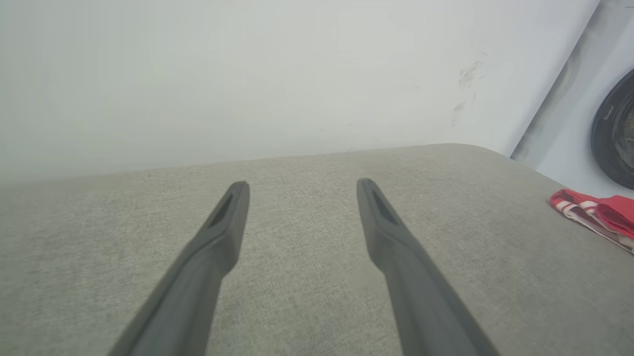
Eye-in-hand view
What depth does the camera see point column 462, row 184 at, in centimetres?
Approximately 36.5cm.
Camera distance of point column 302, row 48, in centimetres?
Approximately 45.0cm.
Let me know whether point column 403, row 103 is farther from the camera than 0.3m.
Yes.
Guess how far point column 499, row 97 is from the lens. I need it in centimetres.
Approximately 79.0cm.
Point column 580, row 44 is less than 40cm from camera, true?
No.
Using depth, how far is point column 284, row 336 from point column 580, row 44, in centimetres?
Approximately 115.4cm.
